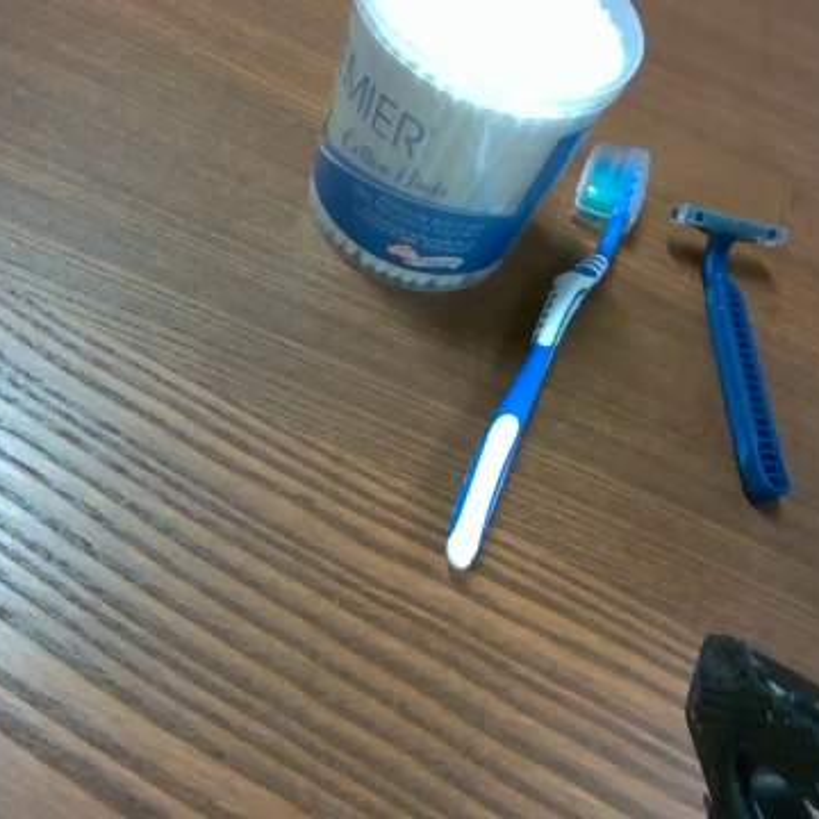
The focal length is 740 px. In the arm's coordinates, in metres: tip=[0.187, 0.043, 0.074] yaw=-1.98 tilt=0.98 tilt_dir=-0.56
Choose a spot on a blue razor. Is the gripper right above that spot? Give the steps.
Blue razor: pixel (740, 374)
Where the gripper would land: (251, 737)
Error right in the image ≈ 0.159 m
Error up in the image ≈ 0.117 m
Image right, in the arm's axes = (cos(yaw), sin(yaw)) = (cos(-1.98), sin(-1.98)) = (-0.398, -0.917)
Image up, in the arm's axes = (-sin(yaw), cos(yaw)) = (0.917, -0.398)
Move = error right × image right + error up × image up = 0.159 × (-0.398, -0.917) + 0.117 × (0.917, -0.398) = (0.044, -0.192) m
Goal = tip + move = (0.187, 0.043) + (0.044, -0.192) = (0.231, -0.149) m
Length of the move = √(0.044² + (-0.192)²) = 0.197 m
Lined up (within 0.02 m)? 0.197 ≥ 0.02, so no
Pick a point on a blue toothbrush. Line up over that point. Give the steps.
Blue toothbrush: pixel (615, 174)
Where the gripper would land: (251, 737)
Error right in the image ≈ 0.125 m
Error up in the image ≈ 0.200 m
Image right, in the arm's axes = (cos(yaw), sin(yaw)) = (cos(-1.98), sin(-1.98)) = (-0.398, -0.917)
Image up, in the arm's axes = (-sin(yaw), cos(yaw)) = (0.917, -0.398)
Move = error right × image right + error up × image up = 0.125 × (-0.398, -0.917) + 0.200 × (0.917, -0.398) = (0.134, -0.194) m
Goal = tip + move = (0.187, 0.043) + (0.134, -0.194) = (0.321, -0.151) m
Length of the move = √(0.134² + (-0.194)²) = 0.236 m
Already lined up (within 0.02 m)? 0.236 ≥ 0.02, so no
